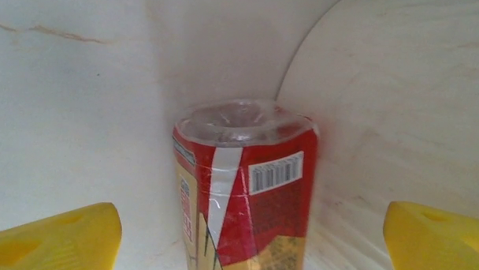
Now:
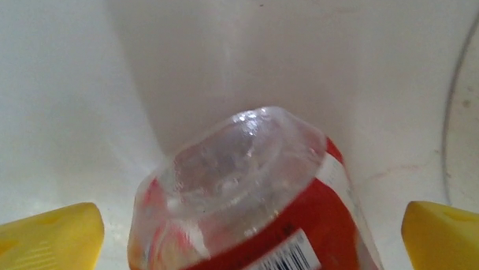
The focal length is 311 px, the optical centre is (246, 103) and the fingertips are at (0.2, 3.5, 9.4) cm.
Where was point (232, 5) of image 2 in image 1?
[69, 76]
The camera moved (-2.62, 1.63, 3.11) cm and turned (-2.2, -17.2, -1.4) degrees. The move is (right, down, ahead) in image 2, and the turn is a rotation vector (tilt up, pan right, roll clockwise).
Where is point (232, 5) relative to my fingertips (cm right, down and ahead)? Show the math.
In image 1: (69, 76)
Lens distortion: small
With the camera's turn undone = (69, 76) rotated by (2.2, 17.2, 1.4) degrees = (178, 65)
Parallax in y = 65 - 5 = 60 px
Pixels from centre = 65 - 103 = -38 px
Depth = (focal length * move down - pixels from centre * move ahead) / parallax = (311 * 1.63 - (-38) * 3.11) / 60 = (506.93 - (-118.18)) / 60 = 625.11 / 60 = 10.4 cm
Right of the camera = (x - centre x) * depth / focal length = (232 - 246) * 10.4 / 311 = -0.5 cm
Down from the camera = (y - centre y) * depth / focal length = (5 - 103) * 10.4 / 311 = -3.3 cm
Offset = (right, down, depth) - fingertips = (-0.5, -3.3, 10.4) - (0.2, 3.5, 9.4) = (-0.7, -6.8, 1.0) cm
Would the fingertips close on that exact spot? no
